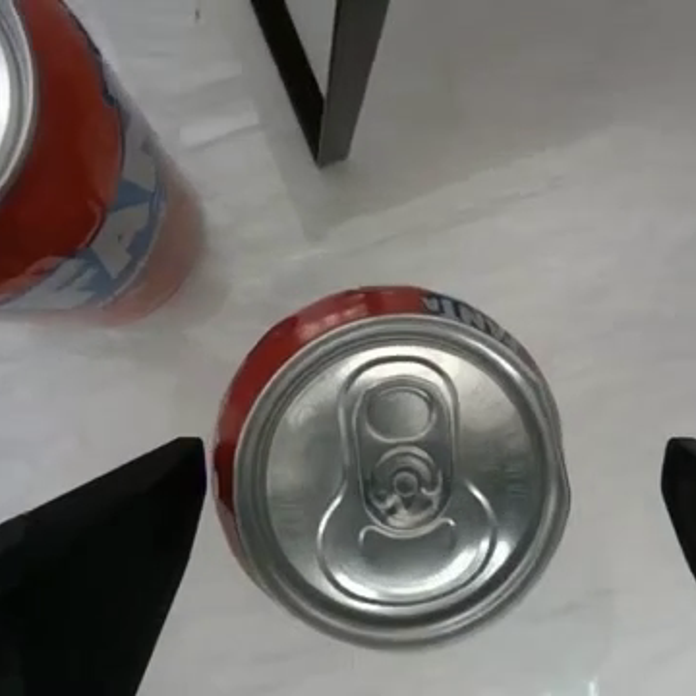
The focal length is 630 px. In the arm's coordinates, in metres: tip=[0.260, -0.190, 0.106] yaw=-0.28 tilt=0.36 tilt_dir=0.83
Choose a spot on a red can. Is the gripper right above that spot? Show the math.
Red can: at (399, 464)
Where the gripper would land: (429, 463)
Offset right in the picture ≈ -0.007 m
Offset up in the picture ≈ 0.001 m
Picture right, in the arm's axes = (cos(yaw), sin(yaw)) = (cos(-0.28), sin(-0.28)) = (0.961, -0.276)
Picture up, in the arm's axes = (-sin(yaw), cos(yaw)) = (0.276, 0.961)
Move = offset right × picture right + offset up × picture up = -0.007 × (0.961, -0.276) + 0.001 × (0.276, 0.961) = (-0.006, 0.003) m
Goal = tip + move = (0.260, -0.190) + (-0.006, 0.003) = (0.254, -0.187) m
Distance to move = √((-0.006)² + 0.003²) = 0.007 m
Lined up (within 0.02 m)? 0.007 < 0.02, so yes
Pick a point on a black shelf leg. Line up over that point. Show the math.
Black shelf leg: at (337, 84)
Where the gripper would land: (429, 463)
Offset right in the picture ≈ -0.011 m
Offset up in the picture ≈ 0.082 m
Picture right, in the arm's axes = (cos(yaw), sin(yaw)) = (cos(-0.28), sin(-0.28)) = (0.961, -0.276)
Picture up, in the arm's axes = (-sin(yaw), cos(yaw)) = (0.276, 0.961)
Move = offset right × picture right + offset up × picture up = -0.011 × (0.961, -0.276) + 0.082 × (0.276, 0.961) = (0.012, 0.082) m
Goal = tip + move = (0.260, -0.190) + (0.012, 0.082) = (0.272, -0.108) m
Distance to move = √(0.012² + 0.082²) = 0.083 m
Lined up before moving (within 0.02 m)? 0.083 ≥ 0.02, so no
